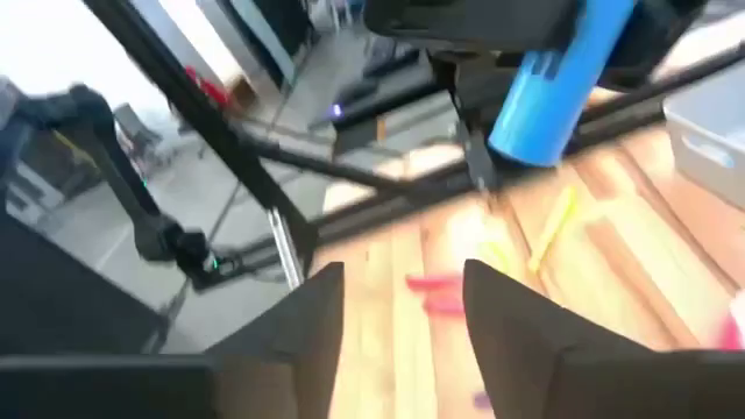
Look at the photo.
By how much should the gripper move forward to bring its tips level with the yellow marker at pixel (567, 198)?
~362 mm

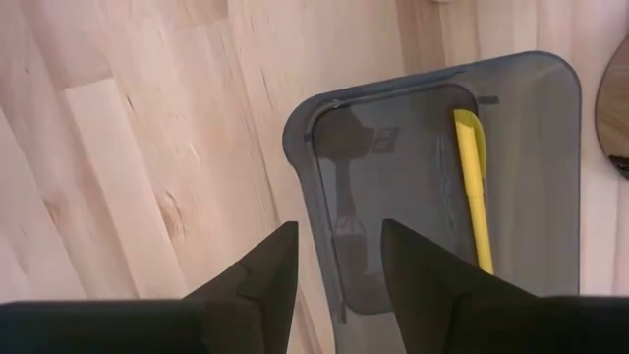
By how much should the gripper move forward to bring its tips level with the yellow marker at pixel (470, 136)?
~116 mm

